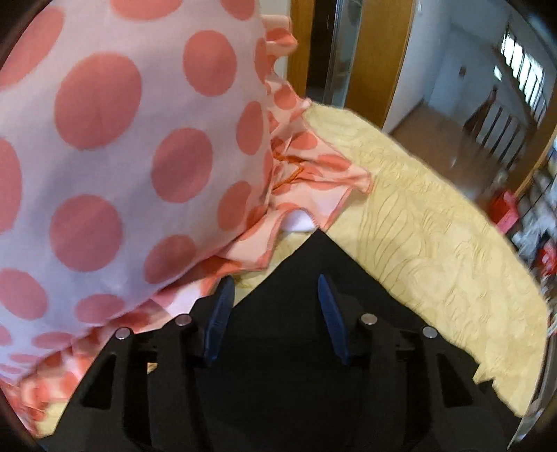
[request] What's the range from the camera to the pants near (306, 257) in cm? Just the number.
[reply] 12.9
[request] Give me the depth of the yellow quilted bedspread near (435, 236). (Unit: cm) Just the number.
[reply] 13.7
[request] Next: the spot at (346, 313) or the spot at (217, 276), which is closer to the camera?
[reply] spot at (346, 313)
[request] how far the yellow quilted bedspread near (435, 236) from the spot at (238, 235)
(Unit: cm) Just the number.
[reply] 15.0
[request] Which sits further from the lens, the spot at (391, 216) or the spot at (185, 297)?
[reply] spot at (391, 216)
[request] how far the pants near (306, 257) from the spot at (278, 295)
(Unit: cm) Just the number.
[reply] 2.9
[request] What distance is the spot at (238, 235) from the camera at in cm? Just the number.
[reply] 12.8
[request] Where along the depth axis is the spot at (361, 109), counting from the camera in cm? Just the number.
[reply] 113.4
